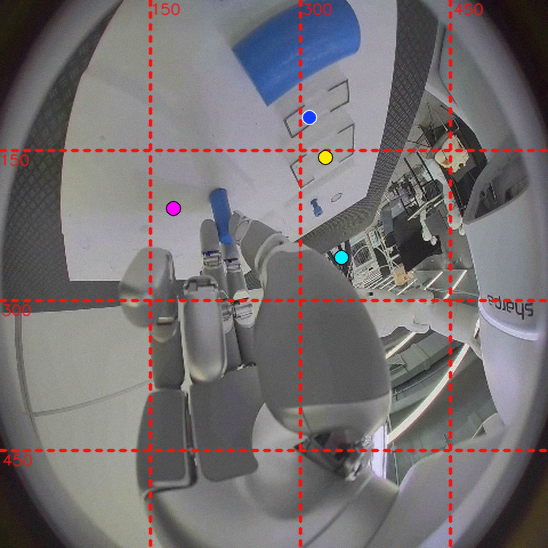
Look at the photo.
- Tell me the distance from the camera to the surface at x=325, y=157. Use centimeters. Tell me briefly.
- Its depth is about 12.9 cm.
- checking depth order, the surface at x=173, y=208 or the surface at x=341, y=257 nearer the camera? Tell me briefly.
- The surface at x=173, y=208 is in front.
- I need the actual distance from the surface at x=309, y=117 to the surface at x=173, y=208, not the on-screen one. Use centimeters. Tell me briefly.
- It's about 13.7 cm.
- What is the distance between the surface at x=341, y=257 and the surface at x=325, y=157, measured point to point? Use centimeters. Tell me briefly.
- About 72.8 cm.
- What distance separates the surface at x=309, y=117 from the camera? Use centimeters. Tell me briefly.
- I'd say 9.2 cm.
